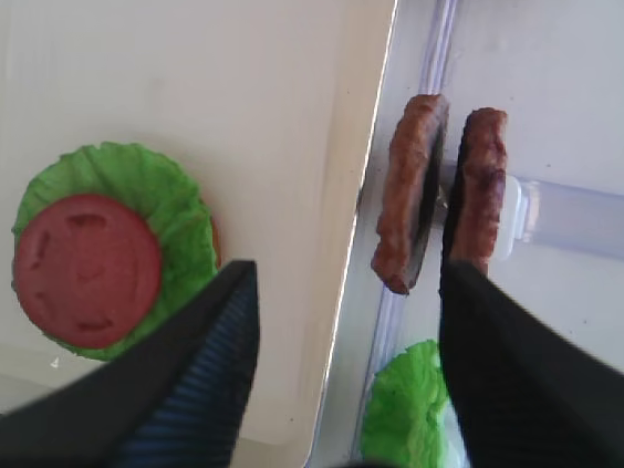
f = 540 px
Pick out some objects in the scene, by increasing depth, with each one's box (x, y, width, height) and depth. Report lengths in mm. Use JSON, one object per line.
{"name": "brown meat patty", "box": [444, 108, 63, 166], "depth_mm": 200}
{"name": "brown meat patty", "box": [372, 95, 77, 199], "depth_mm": 206}
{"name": "green lettuce leaf", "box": [361, 341, 87, 127], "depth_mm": 291}
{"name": "red tomato slice", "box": [13, 195, 149, 154], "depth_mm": 293}
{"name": "green lettuce leaf", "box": [12, 143, 205, 218], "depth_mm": 294}

